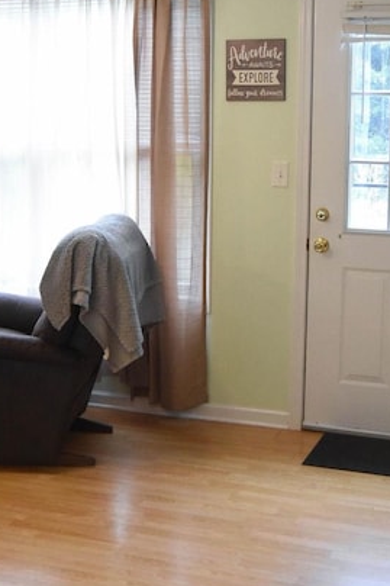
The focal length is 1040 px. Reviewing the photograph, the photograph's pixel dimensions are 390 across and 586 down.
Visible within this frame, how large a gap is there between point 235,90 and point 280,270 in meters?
0.87

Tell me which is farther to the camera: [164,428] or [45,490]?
[164,428]

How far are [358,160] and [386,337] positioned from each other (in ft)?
2.67

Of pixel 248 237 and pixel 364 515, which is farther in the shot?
pixel 248 237

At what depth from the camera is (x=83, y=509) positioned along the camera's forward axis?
13.2 feet

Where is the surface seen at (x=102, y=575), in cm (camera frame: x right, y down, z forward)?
(-31, 94, 350)

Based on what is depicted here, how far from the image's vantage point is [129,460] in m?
4.58

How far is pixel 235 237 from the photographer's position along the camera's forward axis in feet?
16.4

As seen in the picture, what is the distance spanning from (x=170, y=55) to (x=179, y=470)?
1.91 metres

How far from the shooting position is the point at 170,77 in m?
4.87

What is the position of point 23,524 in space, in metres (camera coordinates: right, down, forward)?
(-0.64, 0.86, 3.89)

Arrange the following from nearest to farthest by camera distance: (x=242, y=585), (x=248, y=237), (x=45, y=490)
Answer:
(x=242, y=585) → (x=45, y=490) → (x=248, y=237)

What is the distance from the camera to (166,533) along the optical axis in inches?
151

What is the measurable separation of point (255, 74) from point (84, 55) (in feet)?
2.81

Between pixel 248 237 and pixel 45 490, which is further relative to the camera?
pixel 248 237

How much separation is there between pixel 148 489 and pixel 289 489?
22.5 inches

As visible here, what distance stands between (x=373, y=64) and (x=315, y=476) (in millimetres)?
1827

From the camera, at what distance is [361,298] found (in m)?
4.84

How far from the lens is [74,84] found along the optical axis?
5.09 m

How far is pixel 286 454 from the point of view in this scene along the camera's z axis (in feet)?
15.4

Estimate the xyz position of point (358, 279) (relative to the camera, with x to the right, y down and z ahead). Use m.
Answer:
(0.75, -0.07, 4.83)

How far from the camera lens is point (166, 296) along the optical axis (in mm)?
4956

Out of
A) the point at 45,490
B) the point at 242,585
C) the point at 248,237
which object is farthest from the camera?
the point at 248,237
